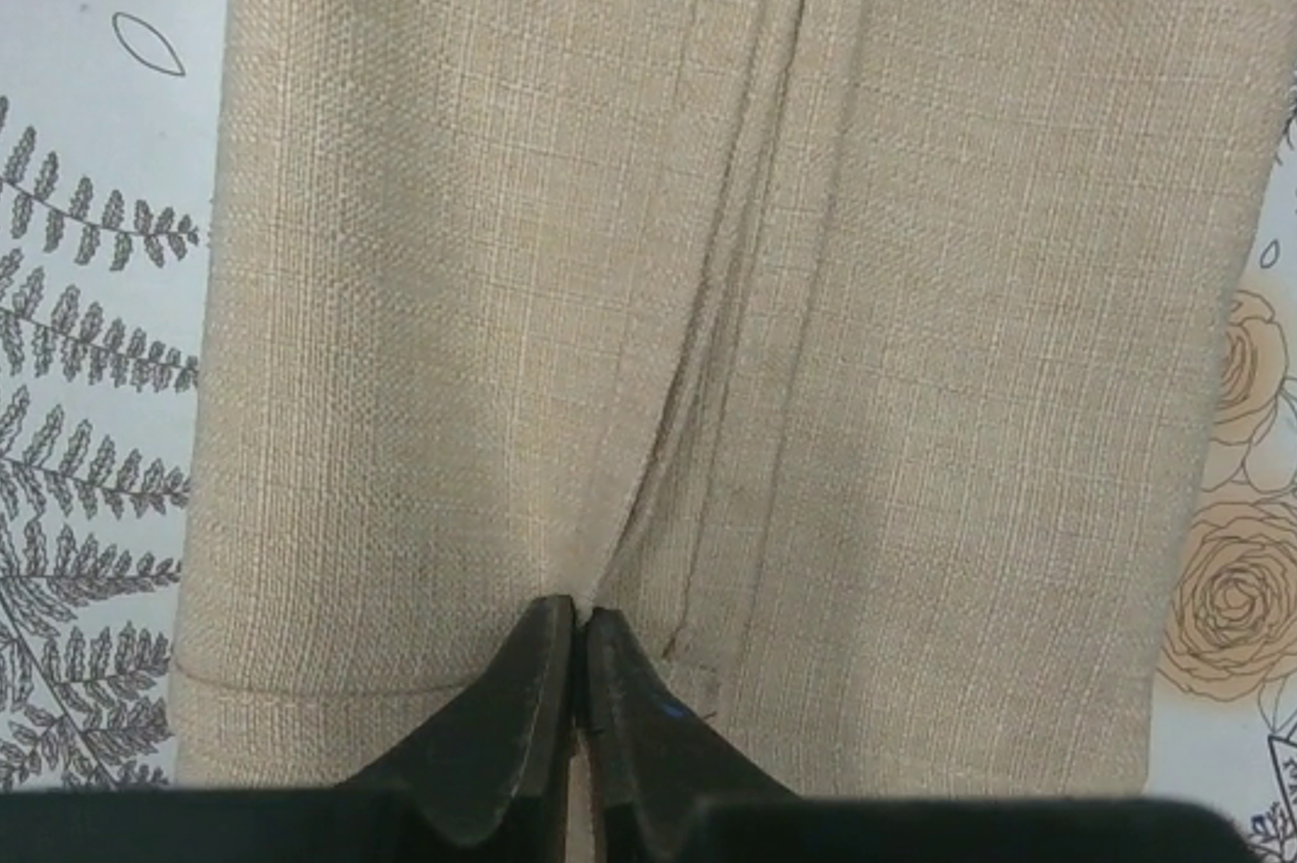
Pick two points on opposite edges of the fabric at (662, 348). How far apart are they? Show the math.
Actual size ≈ 15.3 cm
Endpoints: (207, 341), (1218, 358)
Apparent size = √((1218 - 207)² + (358 - 341)²) = 1011 px
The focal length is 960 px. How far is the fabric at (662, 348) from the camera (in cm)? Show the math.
Depth = focal length · actual size / apparent size = 960 · 15.3 / 1011 = 14.5 cm
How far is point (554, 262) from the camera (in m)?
0.145
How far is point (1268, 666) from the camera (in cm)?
17.2
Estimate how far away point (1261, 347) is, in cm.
16.3
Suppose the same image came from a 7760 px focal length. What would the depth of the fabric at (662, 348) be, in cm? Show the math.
Depth = focal length · actual size / apparent size = 7760 · 15.3 / 1011 = 117.4 cm
